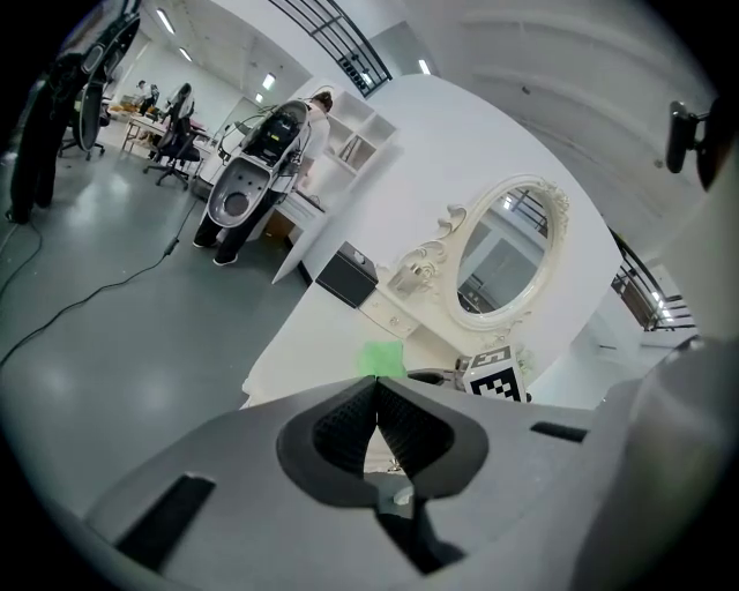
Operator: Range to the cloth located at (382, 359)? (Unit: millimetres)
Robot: 265 mm
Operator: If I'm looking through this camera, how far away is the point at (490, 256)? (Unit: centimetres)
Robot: 286.2 cm
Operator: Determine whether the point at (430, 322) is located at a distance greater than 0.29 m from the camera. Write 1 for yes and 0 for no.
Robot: 1
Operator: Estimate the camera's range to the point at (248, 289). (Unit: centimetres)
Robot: 121.8 cm
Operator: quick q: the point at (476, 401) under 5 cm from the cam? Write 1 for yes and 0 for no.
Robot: 0
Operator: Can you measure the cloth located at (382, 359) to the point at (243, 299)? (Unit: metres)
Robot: 1.281 m
